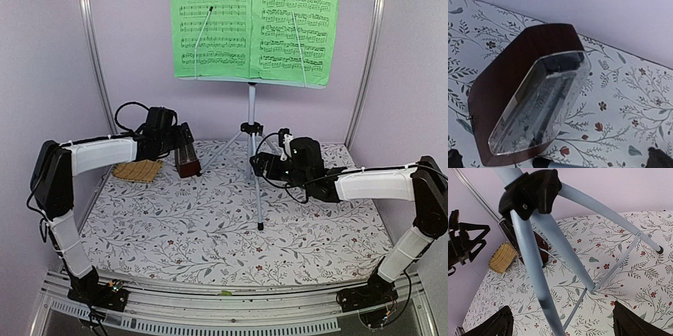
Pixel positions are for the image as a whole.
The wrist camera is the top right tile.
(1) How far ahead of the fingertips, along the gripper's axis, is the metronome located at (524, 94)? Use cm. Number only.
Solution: 5.7
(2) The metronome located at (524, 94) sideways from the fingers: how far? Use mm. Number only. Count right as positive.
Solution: -20
